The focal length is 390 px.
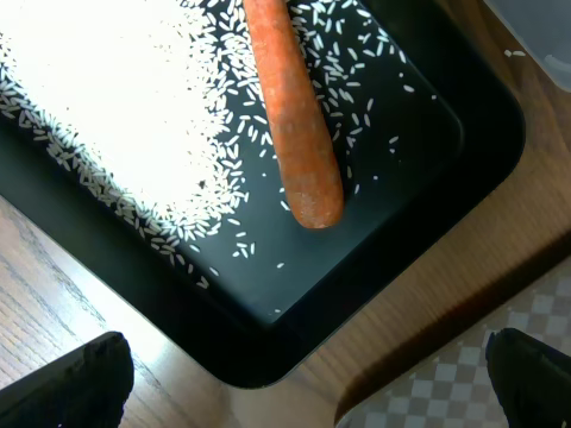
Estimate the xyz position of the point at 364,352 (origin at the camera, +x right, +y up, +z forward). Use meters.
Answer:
(0.048, -0.083, 0.230)

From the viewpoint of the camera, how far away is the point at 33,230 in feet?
0.707

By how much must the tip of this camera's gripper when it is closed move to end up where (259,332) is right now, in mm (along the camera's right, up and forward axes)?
(-19, -34, 127)

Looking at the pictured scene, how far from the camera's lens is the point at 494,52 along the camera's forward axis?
194 mm

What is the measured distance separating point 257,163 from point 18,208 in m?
0.108

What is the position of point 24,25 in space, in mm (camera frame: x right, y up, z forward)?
(-125, 90, 191)

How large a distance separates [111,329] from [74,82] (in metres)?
0.136

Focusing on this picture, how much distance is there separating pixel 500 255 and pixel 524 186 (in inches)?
1.63

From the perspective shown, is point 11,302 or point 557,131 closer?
point 557,131

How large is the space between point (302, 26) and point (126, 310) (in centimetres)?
18.2

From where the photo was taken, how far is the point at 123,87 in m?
0.196

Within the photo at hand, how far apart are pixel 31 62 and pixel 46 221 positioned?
0.267 ft

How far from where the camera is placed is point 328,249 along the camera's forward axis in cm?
21.3

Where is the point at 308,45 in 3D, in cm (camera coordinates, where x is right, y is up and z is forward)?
(1.2, 8.4, 19.2)

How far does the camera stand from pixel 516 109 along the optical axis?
15.9 centimetres

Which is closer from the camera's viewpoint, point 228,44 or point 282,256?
point 228,44

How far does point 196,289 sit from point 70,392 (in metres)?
0.139

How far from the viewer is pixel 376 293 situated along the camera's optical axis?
177 mm

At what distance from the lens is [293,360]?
18.7 centimetres

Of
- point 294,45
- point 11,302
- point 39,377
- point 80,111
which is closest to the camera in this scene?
point 39,377

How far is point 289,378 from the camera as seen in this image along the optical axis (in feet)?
0.767

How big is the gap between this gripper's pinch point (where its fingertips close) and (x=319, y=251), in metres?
0.120

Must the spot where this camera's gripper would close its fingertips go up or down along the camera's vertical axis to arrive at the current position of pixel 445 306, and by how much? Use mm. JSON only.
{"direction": "down", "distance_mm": 21}

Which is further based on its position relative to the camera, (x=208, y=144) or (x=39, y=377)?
(x=208, y=144)

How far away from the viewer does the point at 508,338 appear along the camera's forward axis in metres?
0.083

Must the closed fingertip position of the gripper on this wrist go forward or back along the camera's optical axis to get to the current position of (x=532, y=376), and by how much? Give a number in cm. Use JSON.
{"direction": "back", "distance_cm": 2.3}

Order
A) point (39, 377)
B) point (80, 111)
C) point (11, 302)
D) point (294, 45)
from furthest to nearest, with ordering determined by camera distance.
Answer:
point (11, 302) → point (80, 111) → point (294, 45) → point (39, 377)
